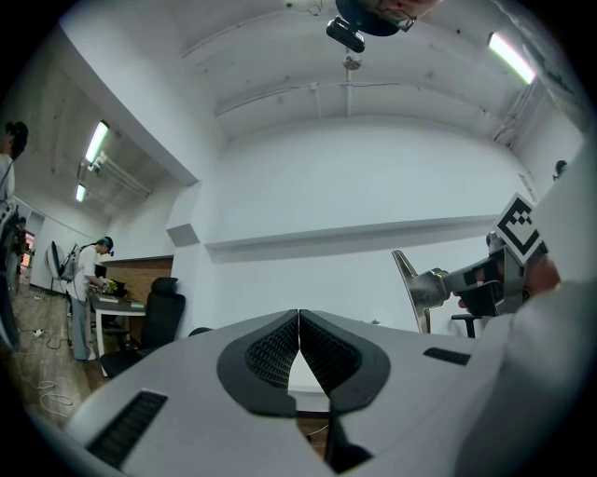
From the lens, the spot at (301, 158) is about 1.307 m away.
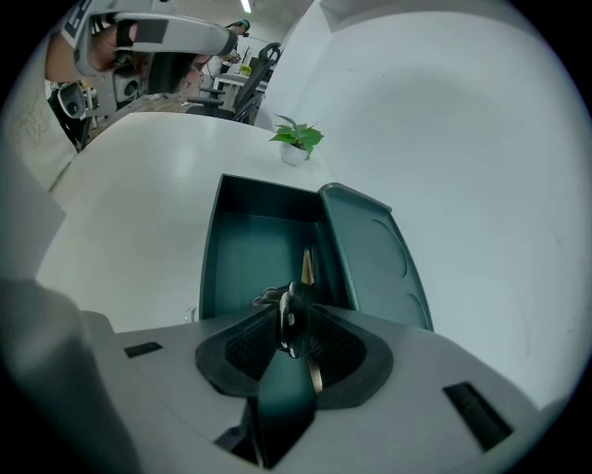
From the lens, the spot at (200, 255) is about 0.129 m away.
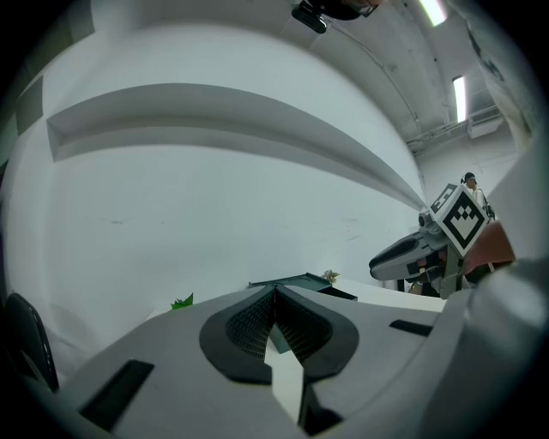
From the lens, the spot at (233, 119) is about 0.461 m away.
